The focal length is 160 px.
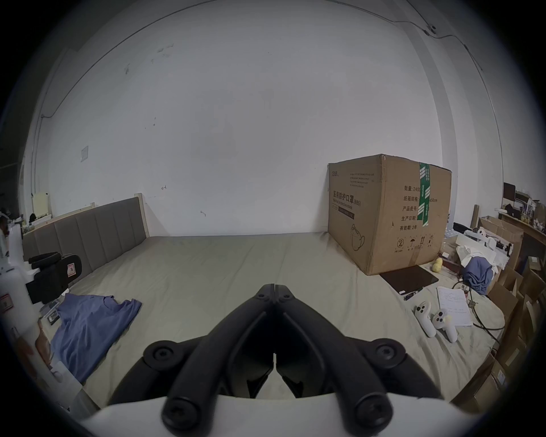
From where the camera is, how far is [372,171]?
53.8 centimetres

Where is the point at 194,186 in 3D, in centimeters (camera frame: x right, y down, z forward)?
(-56.4, -23.5, 107.3)

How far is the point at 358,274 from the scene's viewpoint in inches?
23.68

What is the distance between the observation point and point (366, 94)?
851 mm

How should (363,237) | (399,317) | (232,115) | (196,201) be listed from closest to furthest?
1. (399,317)
2. (363,237)
3. (232,115)
4. (196,201)

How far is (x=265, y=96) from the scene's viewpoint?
905 millimetres

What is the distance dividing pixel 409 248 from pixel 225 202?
112.8 centimetres

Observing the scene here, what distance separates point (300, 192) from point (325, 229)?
0.332 meters

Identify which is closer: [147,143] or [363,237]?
[363,237]

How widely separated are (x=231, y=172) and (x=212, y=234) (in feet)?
1.574

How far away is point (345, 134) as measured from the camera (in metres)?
0.963

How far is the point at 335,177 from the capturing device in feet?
3.109

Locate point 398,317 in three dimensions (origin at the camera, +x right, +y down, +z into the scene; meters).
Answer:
(0.386, 0.301, 0.333)

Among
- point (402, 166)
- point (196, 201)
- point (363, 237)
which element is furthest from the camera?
point (196, 201)

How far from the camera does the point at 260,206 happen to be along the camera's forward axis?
111.0 cm

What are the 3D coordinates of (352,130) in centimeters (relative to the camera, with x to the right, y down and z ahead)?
(56.7, -62.8, 95.1)

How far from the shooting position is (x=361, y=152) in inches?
38.95

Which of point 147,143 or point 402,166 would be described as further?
point 147,143

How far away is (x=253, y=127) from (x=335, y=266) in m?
0.970

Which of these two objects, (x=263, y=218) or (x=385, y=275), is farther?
(x=263, y=218)

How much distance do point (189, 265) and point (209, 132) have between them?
0.873 metres

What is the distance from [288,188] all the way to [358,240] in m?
0.583

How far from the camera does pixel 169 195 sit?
1.085 m
